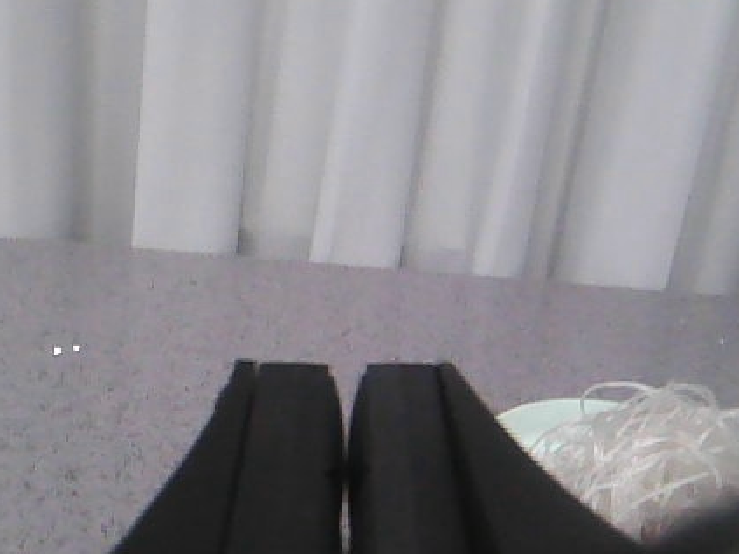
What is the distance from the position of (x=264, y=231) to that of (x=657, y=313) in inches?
13.55

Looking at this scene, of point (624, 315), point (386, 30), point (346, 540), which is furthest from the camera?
point (624, 315)

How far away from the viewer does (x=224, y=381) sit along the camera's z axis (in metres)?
0.54

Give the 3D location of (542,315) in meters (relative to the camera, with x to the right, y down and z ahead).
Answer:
(0.138, 0.030, 0.691)

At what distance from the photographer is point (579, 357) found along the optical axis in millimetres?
630

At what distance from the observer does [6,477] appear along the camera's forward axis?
0.43 metres

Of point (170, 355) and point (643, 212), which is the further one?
point (643, 212)

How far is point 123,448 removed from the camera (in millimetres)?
467

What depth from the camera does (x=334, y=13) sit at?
67.7cm

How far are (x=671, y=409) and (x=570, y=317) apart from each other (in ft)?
0.93

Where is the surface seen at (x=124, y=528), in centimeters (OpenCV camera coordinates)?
(-11.5, 11.8, 41.1)

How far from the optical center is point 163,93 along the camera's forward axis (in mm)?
673

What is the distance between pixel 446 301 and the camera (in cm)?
69.5

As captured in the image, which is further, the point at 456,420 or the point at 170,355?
the point at 170,355

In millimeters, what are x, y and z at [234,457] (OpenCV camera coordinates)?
(-14, 19, 91)

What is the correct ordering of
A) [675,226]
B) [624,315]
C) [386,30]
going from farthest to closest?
[675,226] > [624,315] > [386,30]

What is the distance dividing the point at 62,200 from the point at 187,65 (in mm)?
165

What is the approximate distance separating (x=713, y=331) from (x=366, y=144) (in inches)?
12.59

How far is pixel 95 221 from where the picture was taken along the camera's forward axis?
0.74 metres

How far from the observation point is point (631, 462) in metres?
0.39

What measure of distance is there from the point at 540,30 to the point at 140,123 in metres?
0.33

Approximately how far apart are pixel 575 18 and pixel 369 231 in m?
0.25

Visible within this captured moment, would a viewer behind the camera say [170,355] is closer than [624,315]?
Yes
